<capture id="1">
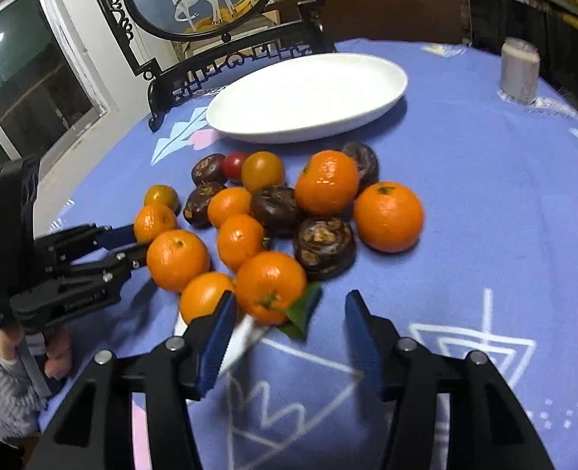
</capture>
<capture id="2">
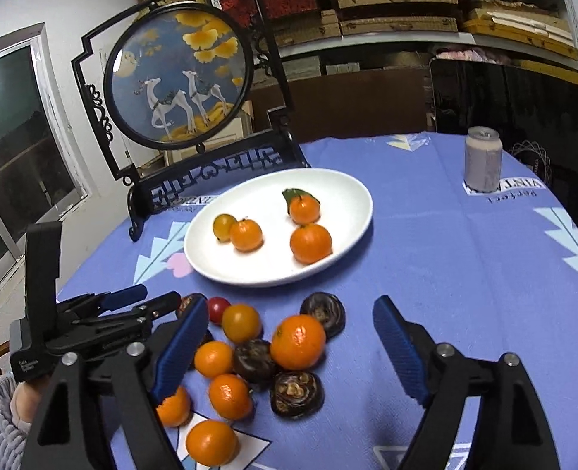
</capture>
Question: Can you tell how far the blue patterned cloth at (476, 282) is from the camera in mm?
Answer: roughly 200 mm

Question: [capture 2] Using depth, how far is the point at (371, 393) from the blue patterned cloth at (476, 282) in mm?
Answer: roughly 150 mm

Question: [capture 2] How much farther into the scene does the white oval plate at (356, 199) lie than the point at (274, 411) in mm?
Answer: roughly 180 mm

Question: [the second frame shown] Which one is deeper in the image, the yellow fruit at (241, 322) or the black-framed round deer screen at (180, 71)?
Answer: the black-framed round deer screen

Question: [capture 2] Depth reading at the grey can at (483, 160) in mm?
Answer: roughly 276 mm

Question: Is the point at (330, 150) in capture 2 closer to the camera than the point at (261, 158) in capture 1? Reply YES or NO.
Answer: NO

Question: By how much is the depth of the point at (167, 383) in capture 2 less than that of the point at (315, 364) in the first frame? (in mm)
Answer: 60 mm

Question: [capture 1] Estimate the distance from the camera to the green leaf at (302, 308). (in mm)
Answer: roughly 127 mm

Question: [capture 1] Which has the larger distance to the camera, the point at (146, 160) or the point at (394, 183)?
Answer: the point at (146, 160)

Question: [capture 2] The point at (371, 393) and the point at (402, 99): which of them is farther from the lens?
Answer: the point at (402, 99)

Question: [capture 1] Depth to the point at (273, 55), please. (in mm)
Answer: roughly 413 mm

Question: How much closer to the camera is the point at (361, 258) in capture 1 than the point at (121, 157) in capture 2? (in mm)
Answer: 1032 mm

